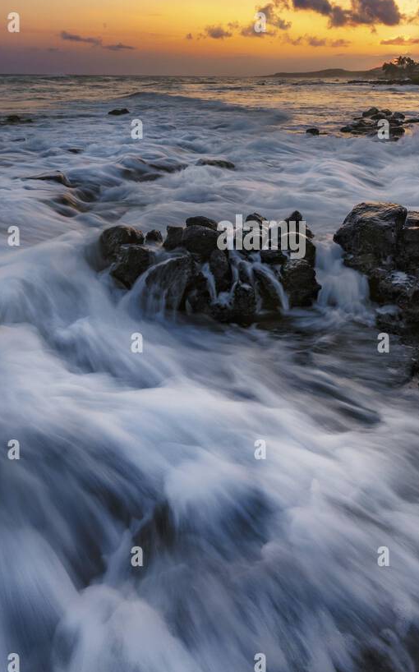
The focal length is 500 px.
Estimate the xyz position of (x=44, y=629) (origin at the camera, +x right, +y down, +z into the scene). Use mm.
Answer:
(-1001, 1795, 3512)

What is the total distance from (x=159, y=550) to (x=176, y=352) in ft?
8.73

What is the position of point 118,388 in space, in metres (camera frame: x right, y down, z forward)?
(-0.94, 0.53, 5.59)

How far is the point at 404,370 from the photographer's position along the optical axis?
527 centimetres

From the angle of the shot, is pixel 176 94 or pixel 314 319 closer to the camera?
pixel 314 319

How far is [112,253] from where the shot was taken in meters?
7.80

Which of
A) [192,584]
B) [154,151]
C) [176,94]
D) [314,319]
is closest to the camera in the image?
[192,584]

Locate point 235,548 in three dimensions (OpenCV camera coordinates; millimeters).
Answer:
(201, 1475, 3775)

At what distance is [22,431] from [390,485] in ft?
10.6

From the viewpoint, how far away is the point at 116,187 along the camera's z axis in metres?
13.3

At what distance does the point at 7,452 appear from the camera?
4.66 meters

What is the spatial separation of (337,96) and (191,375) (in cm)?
5575

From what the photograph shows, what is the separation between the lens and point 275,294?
672 centimetres

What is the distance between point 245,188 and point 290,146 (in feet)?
26.4

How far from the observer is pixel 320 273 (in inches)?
278

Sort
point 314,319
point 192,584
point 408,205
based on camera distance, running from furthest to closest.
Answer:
1. point 408,205
2. point 314,319
3. point 192,584

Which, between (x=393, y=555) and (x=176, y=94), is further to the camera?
(x=176, y=94)

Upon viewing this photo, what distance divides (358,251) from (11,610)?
5668 millimetres

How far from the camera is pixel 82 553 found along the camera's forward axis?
396 centimetres

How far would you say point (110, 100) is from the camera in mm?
43003

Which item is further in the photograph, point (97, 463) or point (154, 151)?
point (154, 151)

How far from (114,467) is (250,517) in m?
1.29

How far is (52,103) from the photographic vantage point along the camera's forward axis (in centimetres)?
4093
